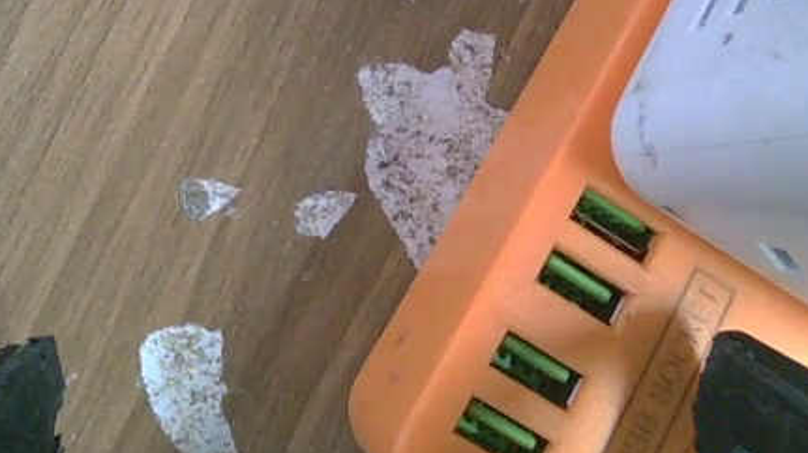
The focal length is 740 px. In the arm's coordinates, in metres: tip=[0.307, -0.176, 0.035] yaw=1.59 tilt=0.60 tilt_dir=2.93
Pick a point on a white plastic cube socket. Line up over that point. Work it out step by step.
White plastic cube socket: pixel (792, 116)
Going straight down, the gripper lands at: (363, 375)
Gap right in the picture ≈ 0.030 m
Gap up in the picture ≈ 0.029 m
Picture right, in the arm's axes = (cos(yaw), sin(yaw)) = (cos(1.59), sin(1.59)) = (-0.019, 1.000)
Picture up, in the arm's axes = (-sin(yaw), cos(yaw)) = (-1.000, -0.019)
Move = gap right · picture right + gap up · picture up = 0.030 · (-0.019, 1.000) + 0.029 · (-1.000, -0.019) = (-0.030, 0.029) m
Target = tip + move = (0.307, -0.176) + (-0.030, 0.029) = (0.277, -0.147) m
Length of the move = √((-0.030)² + 0.029²) = 0.042 m
Already lined up (within 0.02 m)? 0.042 ≥ 0.02, so no
